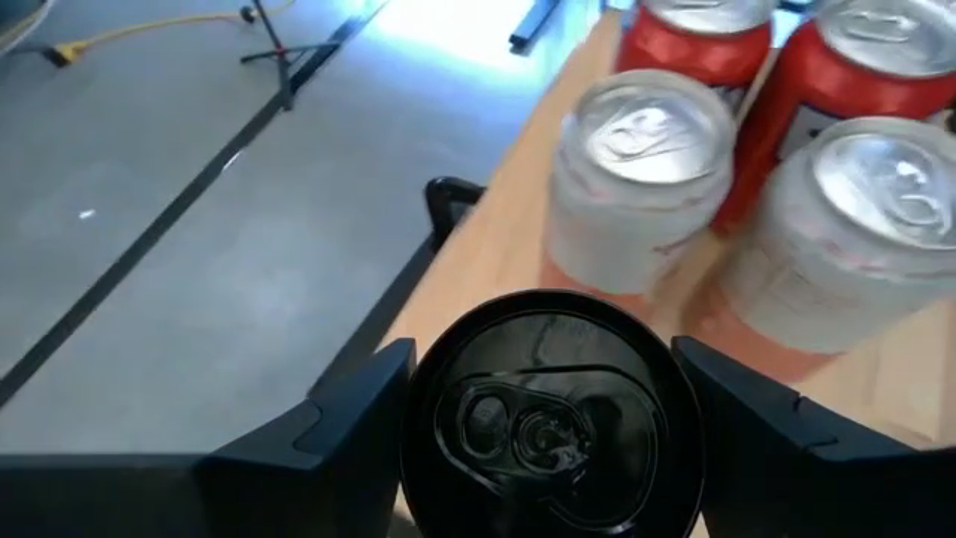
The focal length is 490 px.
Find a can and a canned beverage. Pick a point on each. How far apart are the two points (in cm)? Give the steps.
Can: pixel (841, 260), depth ~ 15.2 cm
Canned beverage: pixel (643, 156), depth ~ 16.4 cm
Offset in the image plane ~ 6.9 cm
Depth offset = 16.4 - 15.2 = 1.2 cm
Straight-line distance = sqrt(offset in the image plane**2 + depth offset**2) = sqrt(6.9**2 + 1.2**2) = 7.0 cm
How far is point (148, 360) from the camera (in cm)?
132.8
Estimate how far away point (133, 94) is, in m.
1.881
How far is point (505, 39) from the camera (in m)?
1.919
